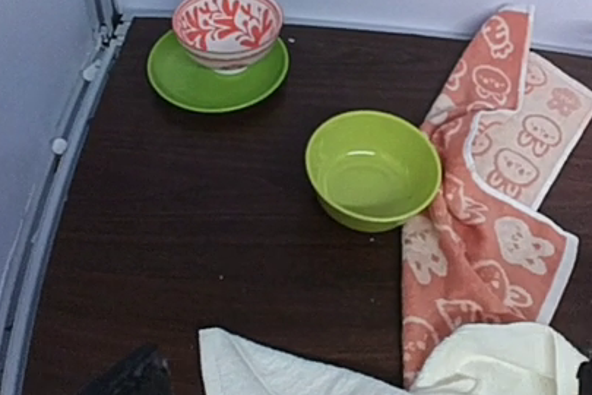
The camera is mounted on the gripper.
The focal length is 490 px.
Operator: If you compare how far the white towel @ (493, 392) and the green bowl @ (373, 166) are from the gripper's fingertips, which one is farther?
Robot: green bowl
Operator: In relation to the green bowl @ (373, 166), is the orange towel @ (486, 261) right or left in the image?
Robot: right
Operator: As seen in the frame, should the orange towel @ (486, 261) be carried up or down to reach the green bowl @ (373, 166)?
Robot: up
